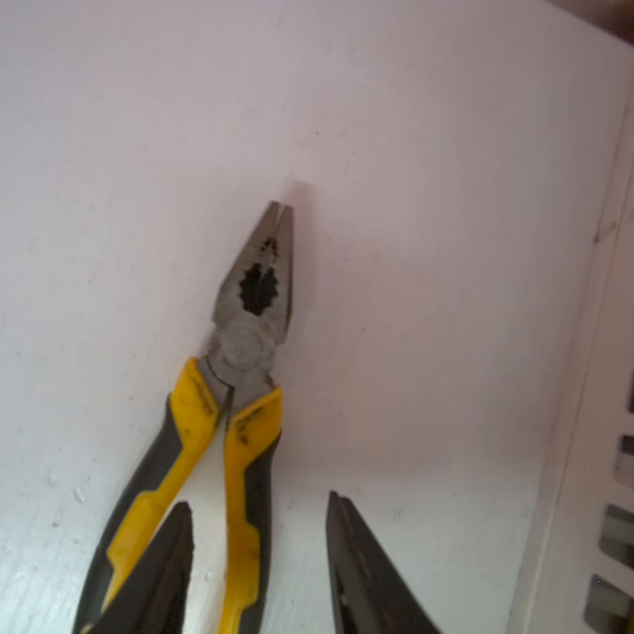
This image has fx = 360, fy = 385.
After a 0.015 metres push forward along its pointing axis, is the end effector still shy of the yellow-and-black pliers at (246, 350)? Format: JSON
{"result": true}
